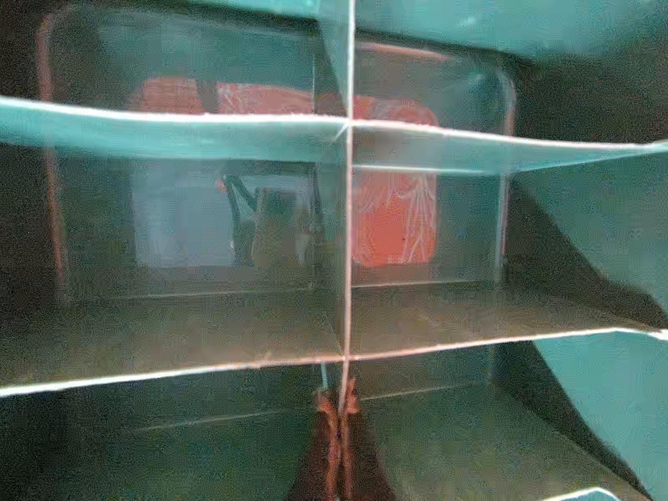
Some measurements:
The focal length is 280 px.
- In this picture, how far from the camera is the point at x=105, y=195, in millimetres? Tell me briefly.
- From the viewpoint of this photo, the point at x=105, y=195 is 150 mm away.
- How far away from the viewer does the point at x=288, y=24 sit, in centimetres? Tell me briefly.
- The range from the camera to the point at x=288, y=24 is 15.2 cm.
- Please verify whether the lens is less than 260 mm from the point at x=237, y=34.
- yes
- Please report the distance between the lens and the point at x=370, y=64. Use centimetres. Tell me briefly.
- Measured from the camera, the point at x=370, y=64 is 16.5 cm away.
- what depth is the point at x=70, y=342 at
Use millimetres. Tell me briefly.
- From the lens, the point at x=70, y=342 is about 116 mm away.
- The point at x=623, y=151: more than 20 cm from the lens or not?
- no
